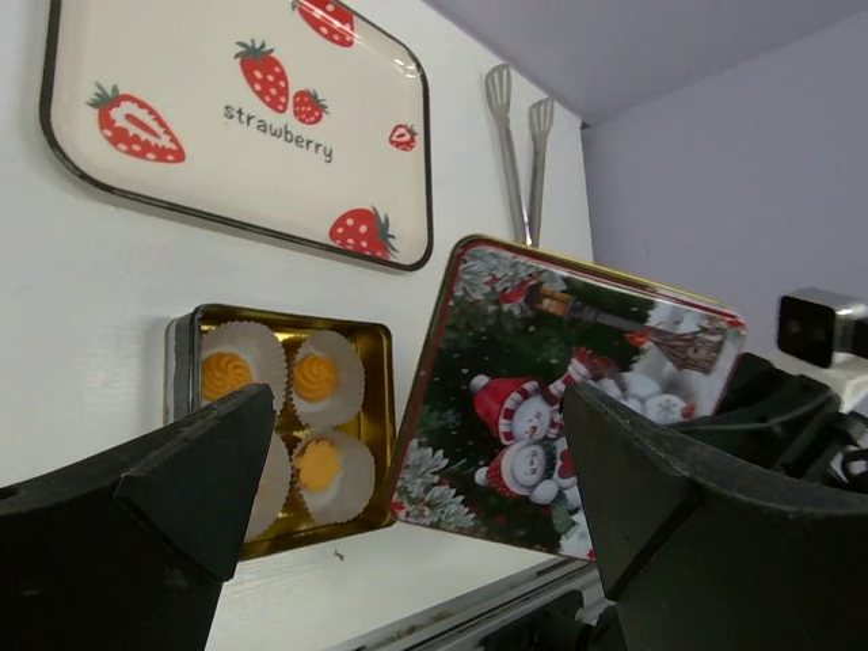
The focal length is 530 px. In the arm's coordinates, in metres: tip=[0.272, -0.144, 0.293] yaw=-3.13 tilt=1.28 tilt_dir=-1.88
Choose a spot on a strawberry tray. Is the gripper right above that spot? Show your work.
Strawberry tray: pixel (269, 118)
Spot straight below the gripper: (112, 437)
Offset right in the image ≈ 0.083 m
Offset up in the image ≈ 0.278 m
Image right, in the arm's axes = (cos(yaw), sin(yaw)) = (cos(-3.13), sin(-3.13)) = (-1.000, -0.012)
Image up, in the arm's axes = (-sin(yaw), cos(yaw)) = (0.012, -1.000)
Move = offset right · image right + offset up · image up = 0.083 · (-1.000, -0.012) + 0.278 · (0.012, -1.000) = (-0.080, -0.279) m
Target = tip + move = (0.272, -0.144) + (-0.080, -0.279) = (0.192, -0.423) m
Length of the move = √((-0.080)² + (-0.279)²) = 0.290 m
Lined up (within 0.02 m)? 0.290 ≥ 0.02, so no
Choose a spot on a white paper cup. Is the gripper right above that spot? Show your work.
White paper cup: pixel (248, 339)
Spot straight below the gripper: (112, 437)
Offset right in the image ≈ 0.080 m
Offset up in the image ≈ 0.076 m
Image right, in the arm's axes = (cos(yaw), sin(yaw)) = (cos(-3.13), sin(-3.13)) = (-1.000, -0.012)
Image up, in the arm's axes = (-sin(yaw), cos(yaw)) = (0.012, -1.000)
Move = offset right · image right + offset up · image up = 0.080 · (-1.000, -0.012) + 0.076 · (0.012, -1.000) = (-0.079, -0.077) m
Target = tip + move = (0.272, -0.144) + (-0.079, -0.077) = (0.193, -0.221) m
Length of the move = √((-0.079)² + (-0.077)²) = 0.110 m
Lined up (within 0.02 m)? 0.110 ≥ 0.02, so no
